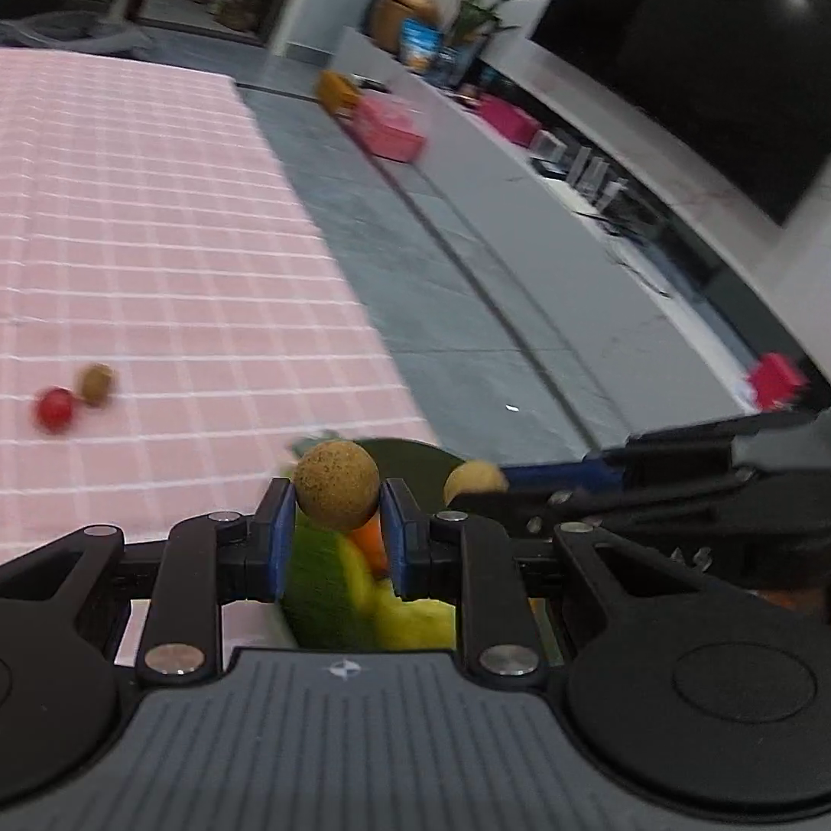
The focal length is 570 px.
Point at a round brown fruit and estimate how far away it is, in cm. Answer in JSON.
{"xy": [335, 483], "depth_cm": 14.4}
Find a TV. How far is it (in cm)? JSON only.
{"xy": [715, 53], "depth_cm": 121.9}
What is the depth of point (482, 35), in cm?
206.5
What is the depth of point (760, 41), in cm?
109.3
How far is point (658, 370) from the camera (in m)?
1.352
